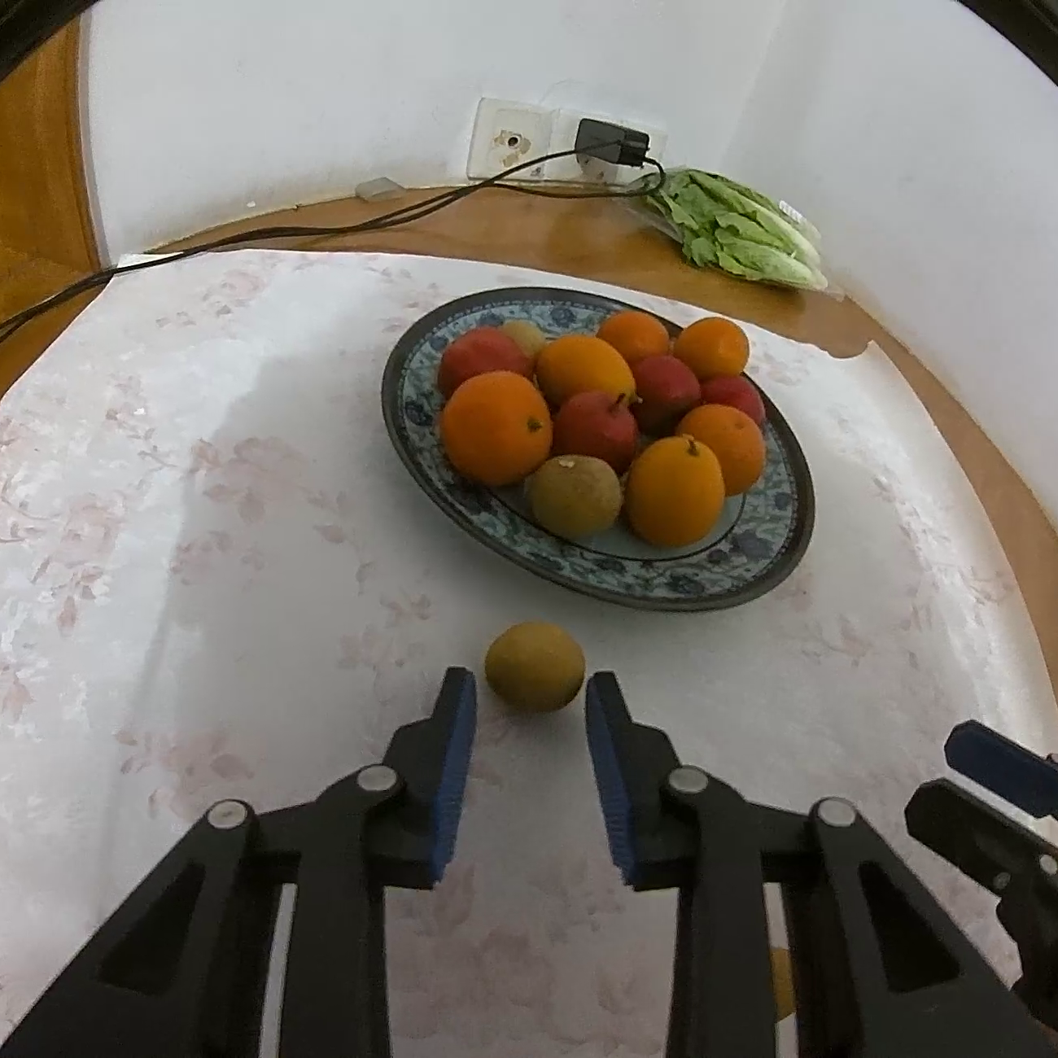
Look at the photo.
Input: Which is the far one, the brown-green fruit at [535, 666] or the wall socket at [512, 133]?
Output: The wall socket.
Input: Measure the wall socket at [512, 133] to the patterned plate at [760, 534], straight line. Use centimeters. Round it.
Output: Just about 44 centimeters.
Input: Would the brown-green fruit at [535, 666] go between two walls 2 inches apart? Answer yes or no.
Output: yes
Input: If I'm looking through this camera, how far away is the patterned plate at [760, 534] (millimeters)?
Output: 173 millimeters from the camera.
